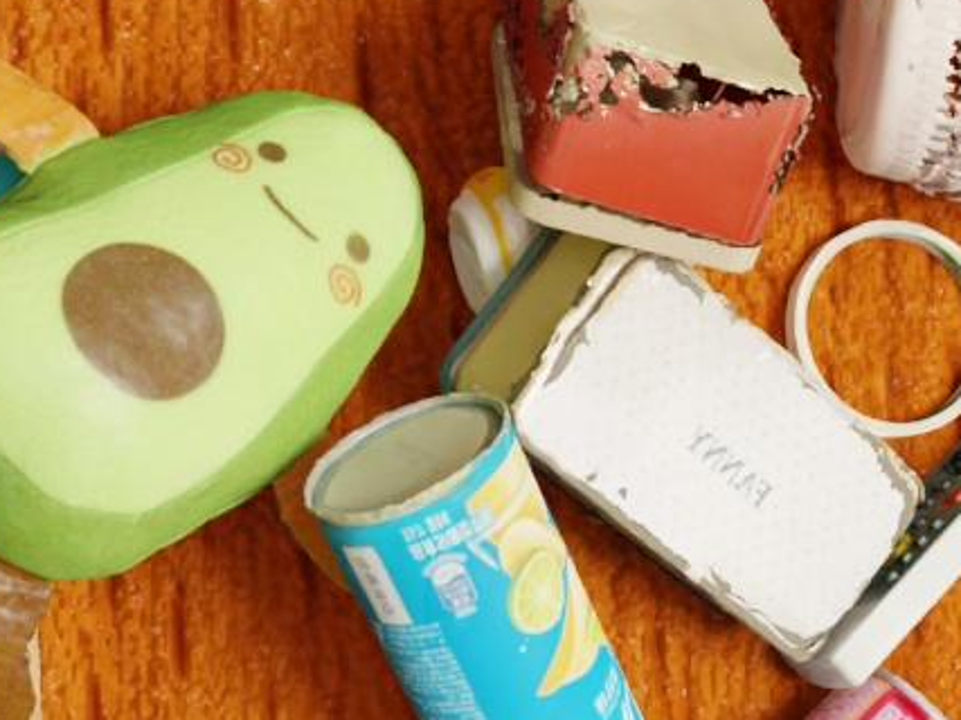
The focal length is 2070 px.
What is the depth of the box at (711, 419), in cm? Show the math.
Endpoints: (505, 282), (873, 574)
Physical span ≈ 16.5 cm
Span in the image = √((873 − 505)² + (574 − 282)²) = 470 px
Distance from the camera = focal length × physical span ÷ span in the image = 2070 × 16.5 ÷ 470 = 72.7 cm
